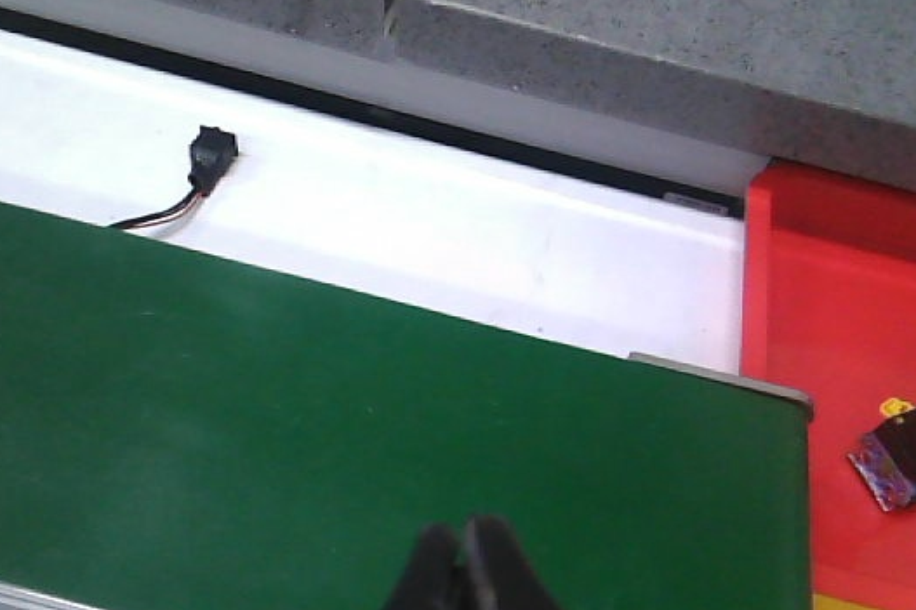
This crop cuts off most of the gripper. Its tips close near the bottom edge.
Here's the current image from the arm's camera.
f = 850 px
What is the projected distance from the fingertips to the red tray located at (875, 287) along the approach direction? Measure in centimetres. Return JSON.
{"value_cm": 37.3}
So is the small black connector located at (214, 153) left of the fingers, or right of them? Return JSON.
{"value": "left"}
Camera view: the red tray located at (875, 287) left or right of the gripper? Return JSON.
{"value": "right"}
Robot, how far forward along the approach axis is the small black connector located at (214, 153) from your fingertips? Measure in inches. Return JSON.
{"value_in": 14.9}
